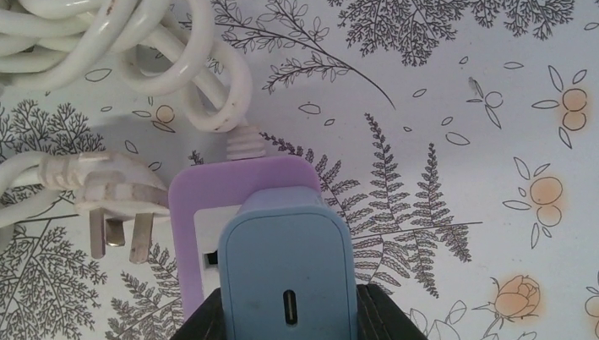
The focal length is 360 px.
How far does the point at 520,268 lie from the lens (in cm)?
14.7

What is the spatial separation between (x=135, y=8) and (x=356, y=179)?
9.9 centimetres

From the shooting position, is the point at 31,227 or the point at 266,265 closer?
the point at 266,265

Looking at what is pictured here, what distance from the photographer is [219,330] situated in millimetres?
72

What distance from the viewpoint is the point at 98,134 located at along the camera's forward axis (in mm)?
145

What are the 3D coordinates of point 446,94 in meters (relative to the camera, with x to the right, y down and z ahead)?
(0.058, -0.030, 0.145)

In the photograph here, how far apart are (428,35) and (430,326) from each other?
11.7 centimetres

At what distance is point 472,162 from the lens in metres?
0.146

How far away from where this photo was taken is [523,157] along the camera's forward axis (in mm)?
146

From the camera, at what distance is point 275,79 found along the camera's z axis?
14.5 centimetres

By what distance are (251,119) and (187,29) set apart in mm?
44

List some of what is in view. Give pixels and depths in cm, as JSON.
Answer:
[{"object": "purple power strip", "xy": [245, 175], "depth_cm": 11.3}, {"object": "loose white plug", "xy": [112, 205], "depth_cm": 12.2}, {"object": "floral table cover", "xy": [480, 141], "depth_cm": 14.5}]

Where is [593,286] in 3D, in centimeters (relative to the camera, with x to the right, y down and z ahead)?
(11.8, 4.7, 14.7)

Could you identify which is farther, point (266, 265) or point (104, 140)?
point (104, 140)

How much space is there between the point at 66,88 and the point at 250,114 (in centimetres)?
7.6

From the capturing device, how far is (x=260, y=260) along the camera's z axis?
3.05 inches

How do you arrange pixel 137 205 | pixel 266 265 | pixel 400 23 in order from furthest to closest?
pixel 400 23 > pixel 137 205 > pixel 266 265

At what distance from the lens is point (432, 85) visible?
0.145m
